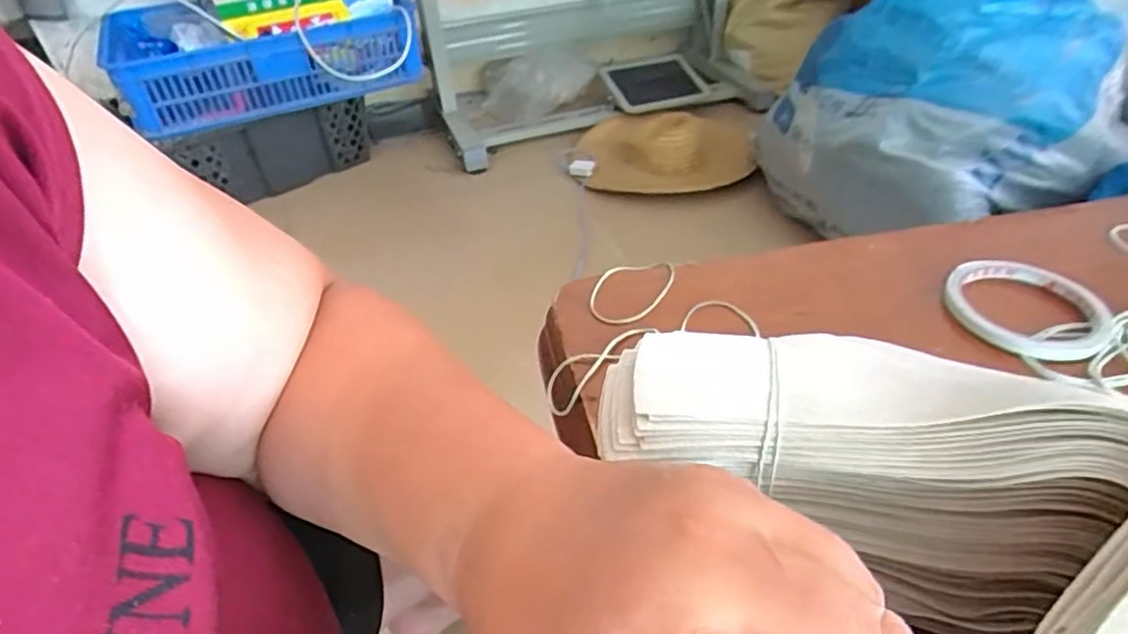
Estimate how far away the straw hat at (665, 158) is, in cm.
149.4
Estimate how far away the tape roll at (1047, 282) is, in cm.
42.2
